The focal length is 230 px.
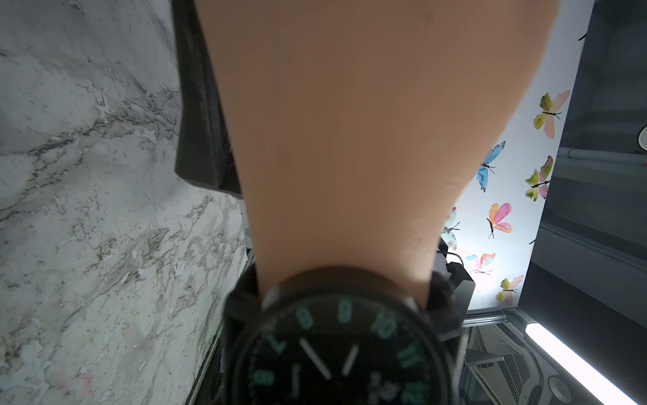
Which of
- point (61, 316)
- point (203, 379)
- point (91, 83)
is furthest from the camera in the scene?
point (203, 379)

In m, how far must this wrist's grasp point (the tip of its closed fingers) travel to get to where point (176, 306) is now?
0.303

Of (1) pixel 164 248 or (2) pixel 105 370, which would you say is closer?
(2) pixel 105 370

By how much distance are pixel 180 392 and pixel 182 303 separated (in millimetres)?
110

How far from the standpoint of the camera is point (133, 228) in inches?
9.06

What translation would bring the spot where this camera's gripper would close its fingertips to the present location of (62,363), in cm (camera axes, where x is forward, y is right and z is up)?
(6.3, -18.5, -5.2)

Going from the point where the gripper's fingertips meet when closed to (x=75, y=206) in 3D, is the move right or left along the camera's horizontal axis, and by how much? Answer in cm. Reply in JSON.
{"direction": "left", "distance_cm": 18.8}

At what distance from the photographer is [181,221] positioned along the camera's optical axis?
32.3cm

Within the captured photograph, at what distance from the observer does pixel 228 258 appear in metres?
0.539

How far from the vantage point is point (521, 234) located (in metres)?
0.795

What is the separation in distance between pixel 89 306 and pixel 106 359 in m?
0.052

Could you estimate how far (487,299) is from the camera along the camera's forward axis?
0.844m

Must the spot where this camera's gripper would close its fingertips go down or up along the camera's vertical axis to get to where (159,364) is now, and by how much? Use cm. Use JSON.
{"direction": "down", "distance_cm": 12.4}

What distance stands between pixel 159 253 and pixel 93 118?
0.484 ft

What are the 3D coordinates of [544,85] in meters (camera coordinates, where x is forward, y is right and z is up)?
(0.667, 0.642, 0.336)

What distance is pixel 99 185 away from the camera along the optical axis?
191 mm

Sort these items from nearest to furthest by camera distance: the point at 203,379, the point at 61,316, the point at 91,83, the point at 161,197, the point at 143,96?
the point at 61,316 → the point at 91,83 → the point at 143,96 → the point at 161,197 → the point at 203,379

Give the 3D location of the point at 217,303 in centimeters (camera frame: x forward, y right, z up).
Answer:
(46.3, -22.2, -18.6)

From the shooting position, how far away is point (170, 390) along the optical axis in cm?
28.8

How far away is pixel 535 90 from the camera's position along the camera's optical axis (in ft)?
2.187

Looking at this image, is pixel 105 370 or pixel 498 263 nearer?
pixel 105 370

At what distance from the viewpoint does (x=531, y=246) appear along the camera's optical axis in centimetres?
81.9

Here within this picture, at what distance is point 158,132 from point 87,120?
9.6 centimetres

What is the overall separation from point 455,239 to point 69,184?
85.9 centimetres

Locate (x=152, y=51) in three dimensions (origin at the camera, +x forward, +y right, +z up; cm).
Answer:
(26.4, -20.3, 16.9)

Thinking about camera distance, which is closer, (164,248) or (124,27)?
(124,27)

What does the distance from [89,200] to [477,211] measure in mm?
884
